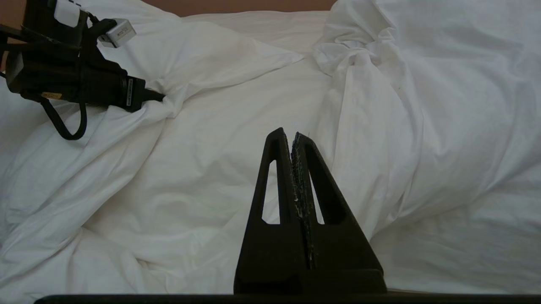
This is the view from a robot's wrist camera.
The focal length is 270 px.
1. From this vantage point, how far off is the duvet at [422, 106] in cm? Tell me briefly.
Looks like 34.3 cm.
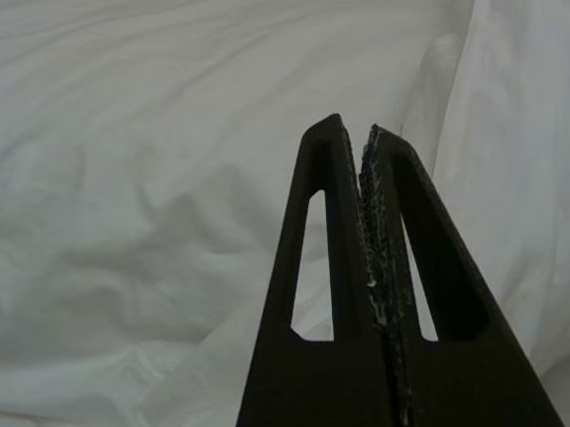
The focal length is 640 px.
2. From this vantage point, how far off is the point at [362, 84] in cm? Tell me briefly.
Looks like 41.9 cm.
